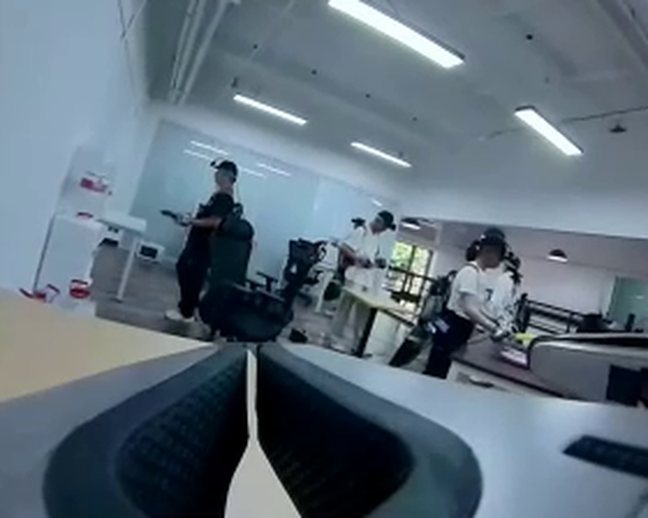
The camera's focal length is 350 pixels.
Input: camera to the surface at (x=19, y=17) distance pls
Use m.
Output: The surface at (x=19, y=17) sits about 0.528 m away.
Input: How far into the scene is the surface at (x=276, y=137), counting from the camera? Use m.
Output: Roughly 4.763 m from the viewpoint.
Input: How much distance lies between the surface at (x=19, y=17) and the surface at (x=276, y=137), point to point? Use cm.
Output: Just about 438.6 cm.
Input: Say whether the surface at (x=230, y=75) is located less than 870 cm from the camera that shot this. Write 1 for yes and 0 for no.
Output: 1
